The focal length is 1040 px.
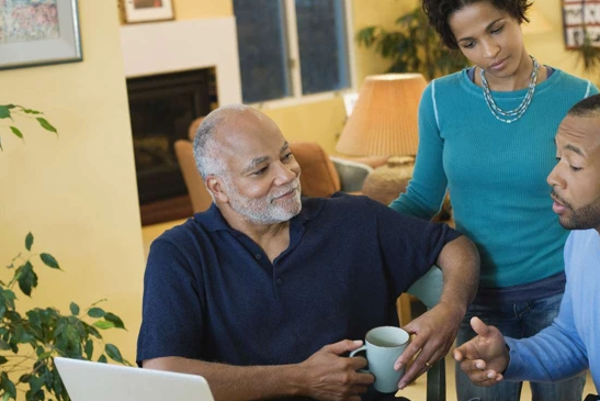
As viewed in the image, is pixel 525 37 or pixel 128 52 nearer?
pixel 128 52

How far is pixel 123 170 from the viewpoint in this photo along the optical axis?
10.9 feet

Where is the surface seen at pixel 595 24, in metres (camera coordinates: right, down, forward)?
(2.25, -1.34, 7.84)

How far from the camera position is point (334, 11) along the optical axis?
8413 mm

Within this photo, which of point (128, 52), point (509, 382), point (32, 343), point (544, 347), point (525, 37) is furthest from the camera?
point (525, 37)

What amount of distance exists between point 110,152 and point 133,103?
401 cm

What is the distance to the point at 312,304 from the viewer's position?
2.07 m

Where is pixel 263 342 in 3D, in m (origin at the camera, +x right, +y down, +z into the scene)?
(-0.07, 0.28, 2.05)

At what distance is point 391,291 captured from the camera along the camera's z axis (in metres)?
2.22

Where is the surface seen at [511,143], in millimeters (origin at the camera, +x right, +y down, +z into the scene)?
(447, -120, 2175)

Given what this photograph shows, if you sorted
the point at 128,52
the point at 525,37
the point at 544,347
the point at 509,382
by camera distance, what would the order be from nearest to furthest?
the point at 544,347 → the point at 509,382 → the point at 128,52 → the point at 525,37

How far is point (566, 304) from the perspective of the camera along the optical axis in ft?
6.36

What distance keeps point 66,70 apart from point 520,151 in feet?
5.05

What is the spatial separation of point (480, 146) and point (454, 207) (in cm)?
19

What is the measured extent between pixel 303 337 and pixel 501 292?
0.47 meters

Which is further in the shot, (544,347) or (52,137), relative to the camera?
(52,137)

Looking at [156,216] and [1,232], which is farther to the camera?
[156,216]

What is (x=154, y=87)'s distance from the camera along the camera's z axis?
23.8 feet

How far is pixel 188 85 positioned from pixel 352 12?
1701mm

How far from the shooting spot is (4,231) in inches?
119

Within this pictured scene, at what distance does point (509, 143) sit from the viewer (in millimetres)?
2177

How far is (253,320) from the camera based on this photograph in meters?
2.04

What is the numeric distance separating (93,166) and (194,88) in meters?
4.32
